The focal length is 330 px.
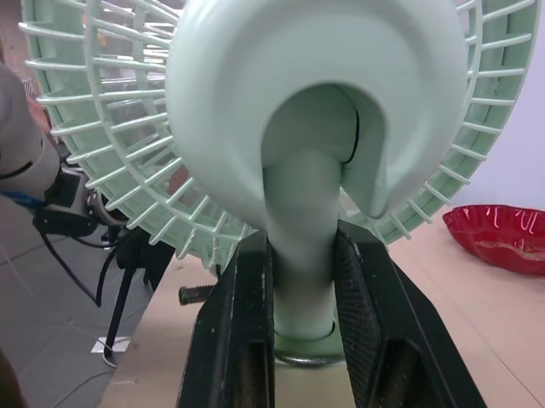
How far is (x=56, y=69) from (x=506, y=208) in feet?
2.354

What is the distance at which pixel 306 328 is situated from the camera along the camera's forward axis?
98mm

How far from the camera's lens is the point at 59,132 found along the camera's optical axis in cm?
8.8

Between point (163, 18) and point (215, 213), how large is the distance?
57 mm

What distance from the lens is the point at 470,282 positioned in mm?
466

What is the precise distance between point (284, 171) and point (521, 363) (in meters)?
0.392

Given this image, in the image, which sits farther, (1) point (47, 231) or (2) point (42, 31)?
(1) point (47, 231)

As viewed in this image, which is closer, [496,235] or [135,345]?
[135,345]

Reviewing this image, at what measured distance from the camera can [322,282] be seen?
0.297 ft

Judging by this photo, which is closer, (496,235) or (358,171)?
(358,171)

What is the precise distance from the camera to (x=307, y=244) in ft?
0.266

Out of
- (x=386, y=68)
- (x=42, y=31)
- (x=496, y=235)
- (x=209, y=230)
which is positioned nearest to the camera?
(x=386, y=68)

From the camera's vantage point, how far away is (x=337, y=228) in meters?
0.084

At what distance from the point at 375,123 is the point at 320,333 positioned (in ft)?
0.224

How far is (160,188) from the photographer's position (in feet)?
0.343

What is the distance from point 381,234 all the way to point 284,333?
0.048 meters

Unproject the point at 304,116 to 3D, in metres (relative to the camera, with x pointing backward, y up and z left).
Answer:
(-0.063, 0.017, -0.006)

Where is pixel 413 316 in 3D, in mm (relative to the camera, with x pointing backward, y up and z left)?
(-62, -21, -26)

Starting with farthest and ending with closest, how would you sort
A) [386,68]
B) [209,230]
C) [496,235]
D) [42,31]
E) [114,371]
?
[496,235], [114,371], [209,230], [42,31], [386,68]

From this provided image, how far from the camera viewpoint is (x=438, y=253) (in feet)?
1.785

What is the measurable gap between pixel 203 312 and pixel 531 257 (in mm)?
641

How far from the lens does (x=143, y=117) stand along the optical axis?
10.2 cm

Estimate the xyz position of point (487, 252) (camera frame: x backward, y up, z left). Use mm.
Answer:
(-486, -67, -316)
